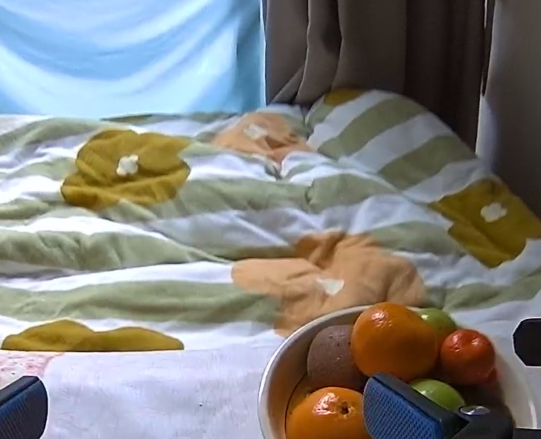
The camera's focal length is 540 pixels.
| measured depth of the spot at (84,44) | 57 in |
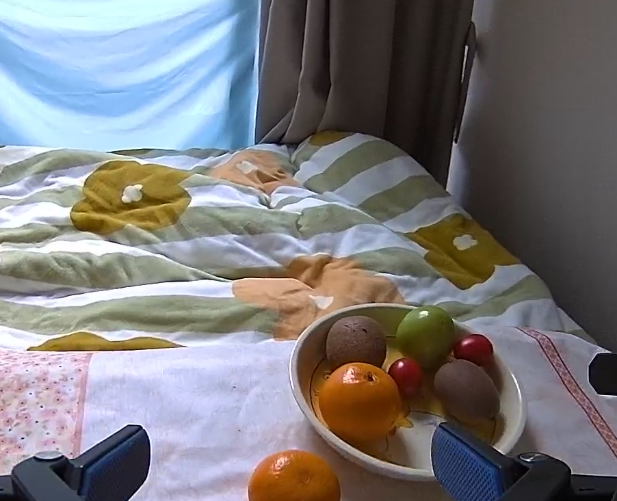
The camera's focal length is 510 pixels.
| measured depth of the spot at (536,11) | 45 in |
